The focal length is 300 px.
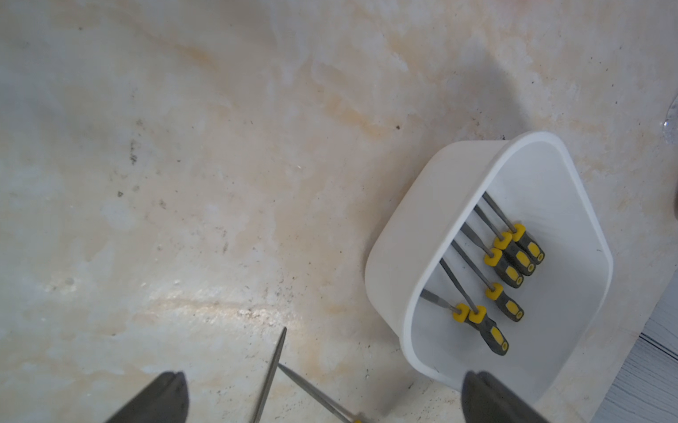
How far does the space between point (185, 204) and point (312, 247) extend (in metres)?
0.087

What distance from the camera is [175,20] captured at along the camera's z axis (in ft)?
0.434

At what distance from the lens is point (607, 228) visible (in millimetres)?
428

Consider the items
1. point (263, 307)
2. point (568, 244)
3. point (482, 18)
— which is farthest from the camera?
point (568, 244)

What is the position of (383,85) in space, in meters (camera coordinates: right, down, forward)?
(0.028, -0.077, 0.198)

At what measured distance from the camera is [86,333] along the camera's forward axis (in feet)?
0.488

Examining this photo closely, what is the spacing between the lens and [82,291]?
143 mm

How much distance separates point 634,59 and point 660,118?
124 millimetres

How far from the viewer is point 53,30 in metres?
0.112

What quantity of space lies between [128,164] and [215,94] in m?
0.054

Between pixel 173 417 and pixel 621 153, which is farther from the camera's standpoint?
pixel 621 153

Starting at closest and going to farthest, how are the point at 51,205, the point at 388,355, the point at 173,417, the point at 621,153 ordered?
1. the point at 173,417
2. the point at 51,205
3. the point at 388,355
4. the point at 621,153

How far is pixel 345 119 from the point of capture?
19.0 cm

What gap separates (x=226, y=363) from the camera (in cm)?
19.7

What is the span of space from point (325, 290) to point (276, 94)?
0.132m

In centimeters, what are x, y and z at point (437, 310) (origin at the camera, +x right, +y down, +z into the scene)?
(9.0, 8.6, 28.8)

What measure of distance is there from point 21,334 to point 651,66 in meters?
0.590

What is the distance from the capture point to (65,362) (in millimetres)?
147

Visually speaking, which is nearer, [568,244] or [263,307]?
[263,307]

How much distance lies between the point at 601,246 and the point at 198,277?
32.6 centimetres

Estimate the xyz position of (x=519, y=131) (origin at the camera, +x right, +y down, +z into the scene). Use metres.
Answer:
(0.160, -0.067, 0.280)

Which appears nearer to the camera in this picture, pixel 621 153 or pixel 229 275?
pixel 229 275

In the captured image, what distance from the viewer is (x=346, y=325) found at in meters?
0.242
